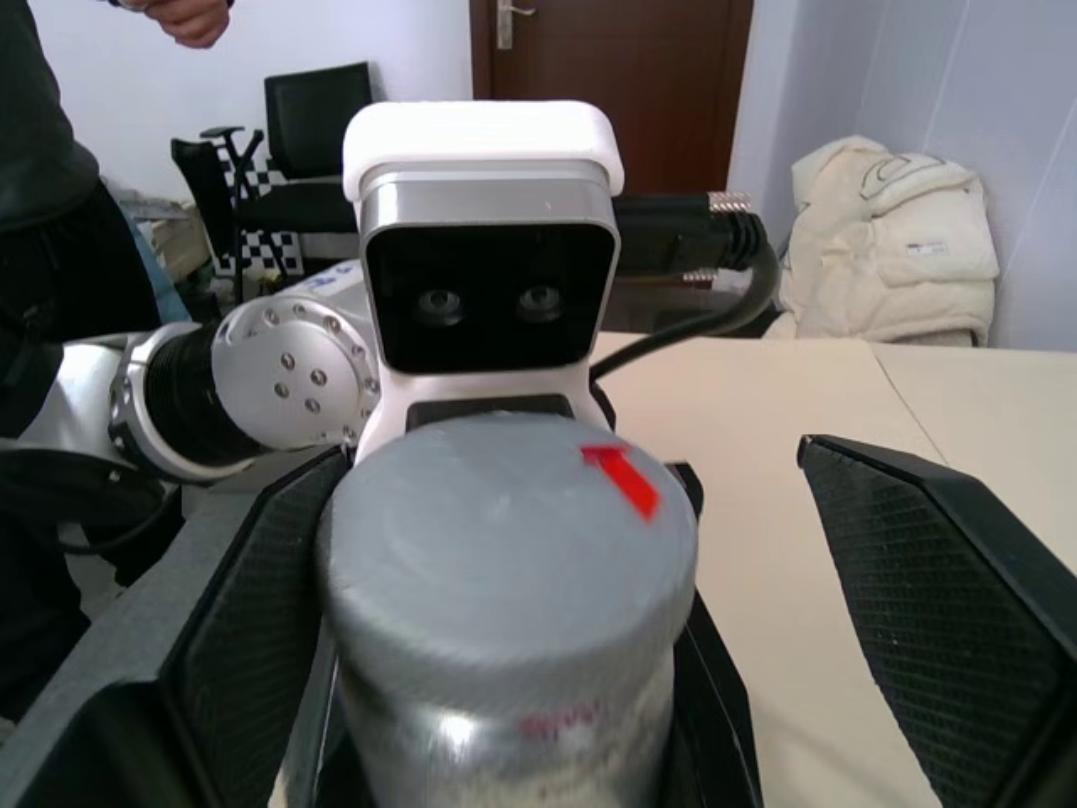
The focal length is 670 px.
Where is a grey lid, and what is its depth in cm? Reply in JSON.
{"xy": [495, 579], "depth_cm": 7.1}
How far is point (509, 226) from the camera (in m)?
0.103
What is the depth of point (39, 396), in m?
0.262
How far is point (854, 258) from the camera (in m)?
1.057
